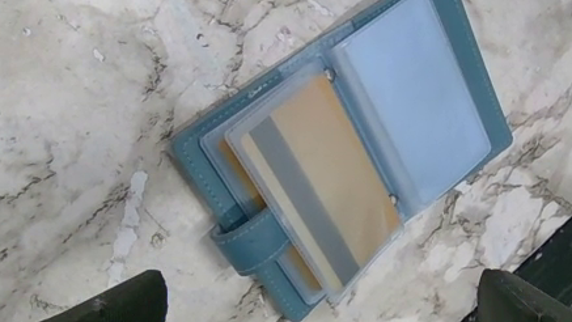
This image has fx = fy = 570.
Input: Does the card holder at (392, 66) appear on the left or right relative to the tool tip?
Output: right
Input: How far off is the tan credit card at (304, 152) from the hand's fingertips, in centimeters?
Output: 10.4
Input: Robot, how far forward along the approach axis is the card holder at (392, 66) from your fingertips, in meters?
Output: 0.140
